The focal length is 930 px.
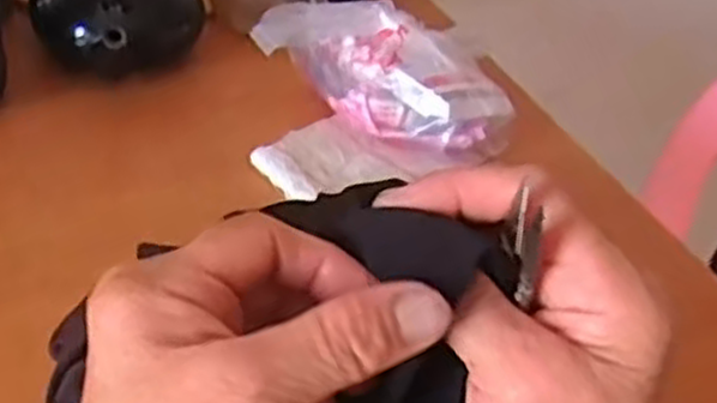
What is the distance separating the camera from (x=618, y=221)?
631mm

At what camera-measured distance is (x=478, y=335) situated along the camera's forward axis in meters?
0.281

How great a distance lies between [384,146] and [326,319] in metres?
0.362

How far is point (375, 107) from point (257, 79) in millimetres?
104

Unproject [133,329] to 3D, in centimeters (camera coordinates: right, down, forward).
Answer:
(-6.0, 3.4, 24.3)

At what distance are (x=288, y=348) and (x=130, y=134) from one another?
1.259 ft

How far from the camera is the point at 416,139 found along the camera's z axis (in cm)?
61.4

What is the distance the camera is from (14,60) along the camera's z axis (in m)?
0.642

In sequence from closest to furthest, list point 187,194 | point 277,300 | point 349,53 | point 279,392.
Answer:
point 279,392 → point 277,300 → point 187,194 → point 349,53

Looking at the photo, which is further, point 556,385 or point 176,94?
point 176,94

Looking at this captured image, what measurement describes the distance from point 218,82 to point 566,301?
1.367 feet

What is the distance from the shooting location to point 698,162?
1.000m

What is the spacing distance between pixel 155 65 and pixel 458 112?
0.718ft

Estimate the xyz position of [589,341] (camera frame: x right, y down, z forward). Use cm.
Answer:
(6.4, 3.9, 27.6)

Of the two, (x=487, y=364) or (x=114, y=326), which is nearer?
(x=114, y=326)

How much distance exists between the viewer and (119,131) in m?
0.597

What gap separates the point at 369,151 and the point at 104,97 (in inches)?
7.31

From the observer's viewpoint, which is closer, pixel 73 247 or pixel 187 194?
pixel 73 247

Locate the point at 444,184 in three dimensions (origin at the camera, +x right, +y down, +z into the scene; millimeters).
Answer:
(26, -6, 293)

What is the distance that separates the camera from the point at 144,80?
0.641 metres

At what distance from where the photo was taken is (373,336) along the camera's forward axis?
10.05 inches

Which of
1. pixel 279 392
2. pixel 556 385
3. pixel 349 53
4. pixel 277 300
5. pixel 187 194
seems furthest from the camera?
pixel 349 53

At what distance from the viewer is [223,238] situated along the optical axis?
0.887 feet
